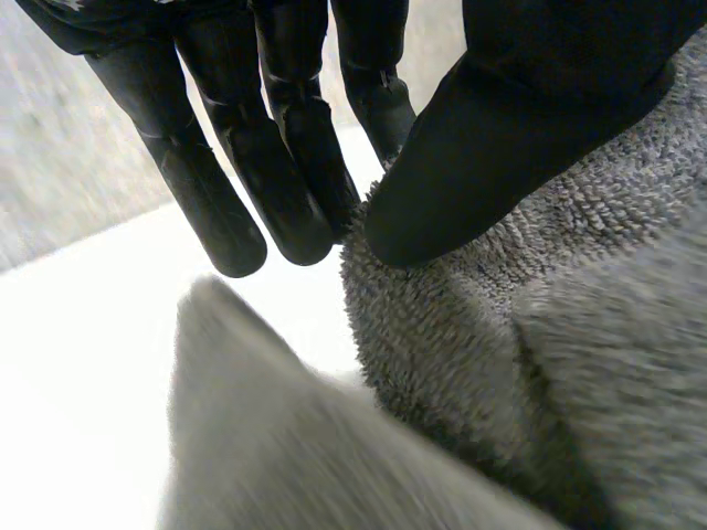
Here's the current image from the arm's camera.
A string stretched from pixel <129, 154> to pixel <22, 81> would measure 13.3 cm.
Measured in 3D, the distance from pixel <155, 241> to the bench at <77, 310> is 14.4 cm.
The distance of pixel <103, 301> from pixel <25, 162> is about 28.4 cm.
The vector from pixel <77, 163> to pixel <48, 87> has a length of 8.9 cm.
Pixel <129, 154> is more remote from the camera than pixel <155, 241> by 11.3 cm.
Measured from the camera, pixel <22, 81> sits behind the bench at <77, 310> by 14.7 cm.
